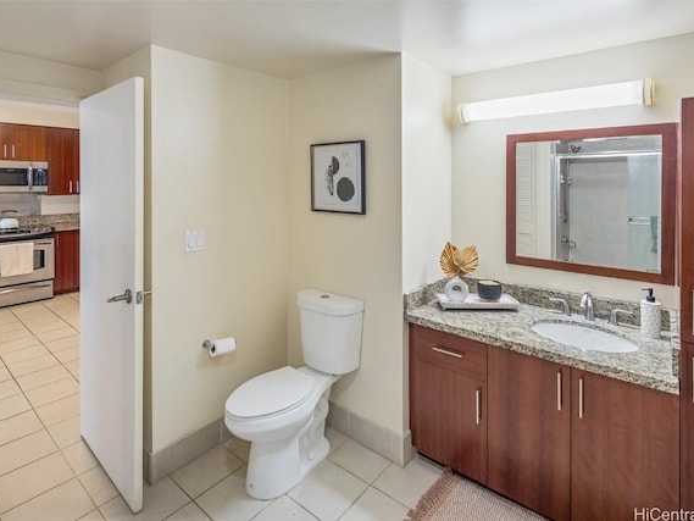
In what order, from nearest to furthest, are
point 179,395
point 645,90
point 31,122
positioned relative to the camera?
point 645,90 → point 179,395 → point 31,122

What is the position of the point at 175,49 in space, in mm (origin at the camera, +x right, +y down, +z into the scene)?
(-836, -1025, 2037)

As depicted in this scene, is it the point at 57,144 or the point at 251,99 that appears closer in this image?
the point at 251,99

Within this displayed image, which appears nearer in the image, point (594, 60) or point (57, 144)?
point (594, 60)

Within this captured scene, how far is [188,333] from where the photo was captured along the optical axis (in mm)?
2240

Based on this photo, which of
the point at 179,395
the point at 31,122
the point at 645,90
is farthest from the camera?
the point at 31,122

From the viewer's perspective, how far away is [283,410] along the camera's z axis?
194 centimetres

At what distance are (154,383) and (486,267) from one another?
6.36ft

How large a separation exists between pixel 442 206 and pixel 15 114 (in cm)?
536

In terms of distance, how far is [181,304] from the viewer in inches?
86.5

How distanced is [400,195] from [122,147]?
1327 mm

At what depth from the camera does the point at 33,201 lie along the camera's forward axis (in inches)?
216

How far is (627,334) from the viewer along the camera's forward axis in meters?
1.90

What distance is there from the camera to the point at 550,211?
2.26m

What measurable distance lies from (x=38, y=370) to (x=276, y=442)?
8.17ft

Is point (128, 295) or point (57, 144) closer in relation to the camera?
point (128, 295)

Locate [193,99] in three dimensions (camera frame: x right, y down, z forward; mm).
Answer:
(-790, -828, 2157)

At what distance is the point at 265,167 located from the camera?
256cm

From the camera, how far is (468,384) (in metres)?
2.02

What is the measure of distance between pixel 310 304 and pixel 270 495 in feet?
3.15

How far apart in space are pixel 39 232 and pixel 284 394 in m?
4.72

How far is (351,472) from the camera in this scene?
219cm

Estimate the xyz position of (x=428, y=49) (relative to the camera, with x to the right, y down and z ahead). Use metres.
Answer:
(0.40, -1.02, 2.04)
